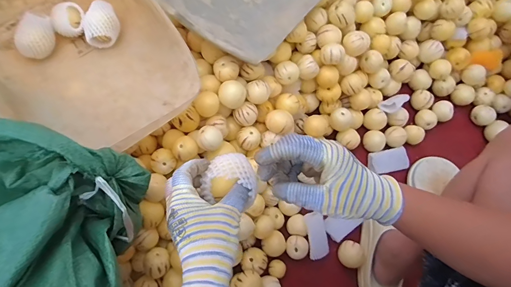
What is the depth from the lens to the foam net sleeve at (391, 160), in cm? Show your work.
Opposite edges: (367, 165), (408, 157)
Real span across the line of sight ≈ 11.1 cm
Span in the image = √((408 − 367)² + (165 − 157)²) = 42 px
Focal length ≈ 320 px
Depth = focal length × real span / span in the image = 320 × 11.1 / 42 = 84.6 cm
